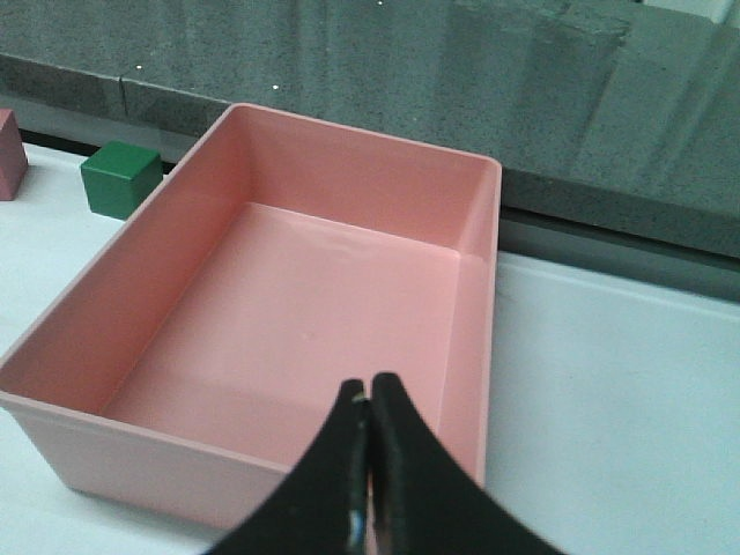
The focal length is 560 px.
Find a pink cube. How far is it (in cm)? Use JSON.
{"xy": [14, 164], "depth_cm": 51.5}
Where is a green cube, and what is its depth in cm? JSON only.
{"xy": [121, 172], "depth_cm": 48.4}
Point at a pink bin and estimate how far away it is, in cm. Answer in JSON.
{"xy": [309, 253], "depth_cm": 50.1}
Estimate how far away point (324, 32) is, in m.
0.666
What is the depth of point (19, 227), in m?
0.486
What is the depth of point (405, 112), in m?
0.538
